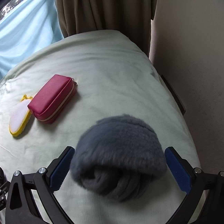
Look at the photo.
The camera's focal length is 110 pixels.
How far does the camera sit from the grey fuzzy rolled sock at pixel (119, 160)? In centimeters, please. Approximately 6.2 cm.
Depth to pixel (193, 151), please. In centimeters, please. 10.8 cm or so.
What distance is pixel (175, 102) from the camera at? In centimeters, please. That's 16.2 cm.
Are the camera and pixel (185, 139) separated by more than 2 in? yes
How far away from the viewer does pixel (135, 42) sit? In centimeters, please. I'd say 54.9 cm.
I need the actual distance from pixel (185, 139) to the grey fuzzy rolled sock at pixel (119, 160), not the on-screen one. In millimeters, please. Roughly 116 mm in a straight line.
